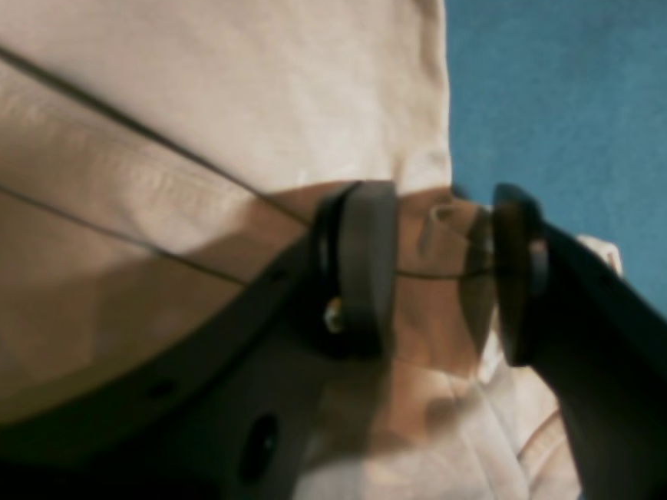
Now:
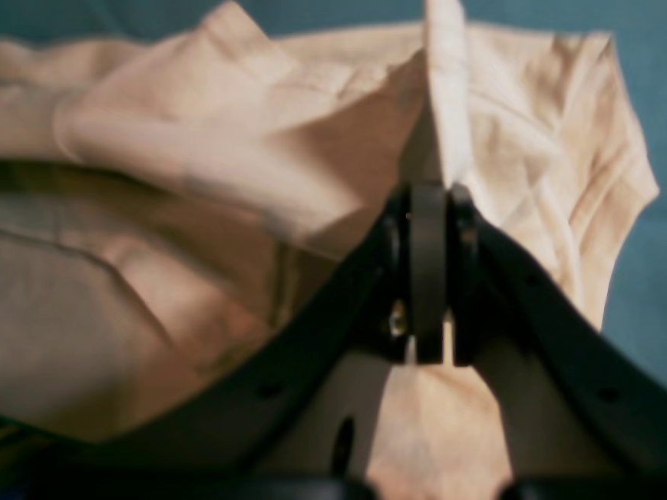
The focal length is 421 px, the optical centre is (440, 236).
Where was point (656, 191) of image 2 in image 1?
hidden
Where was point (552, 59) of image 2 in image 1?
hidden
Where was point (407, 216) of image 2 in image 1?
on the gripper
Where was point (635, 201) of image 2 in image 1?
hidden
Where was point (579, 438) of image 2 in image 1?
on the gripper
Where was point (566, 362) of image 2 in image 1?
on the gripper
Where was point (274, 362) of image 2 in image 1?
on the gripper
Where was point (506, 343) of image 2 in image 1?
on the gripper
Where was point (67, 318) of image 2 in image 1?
out of view
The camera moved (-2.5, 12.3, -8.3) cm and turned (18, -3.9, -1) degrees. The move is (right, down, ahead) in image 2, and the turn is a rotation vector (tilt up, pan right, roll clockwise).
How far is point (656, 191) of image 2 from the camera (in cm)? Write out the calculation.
Match in image 1: hidden, so can't triangulate
Depth ≈ 19.7 cm
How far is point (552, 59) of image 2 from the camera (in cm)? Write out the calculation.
Match in image 1: hidden, so can't triangulate
Depth ≈ 19.5 cm
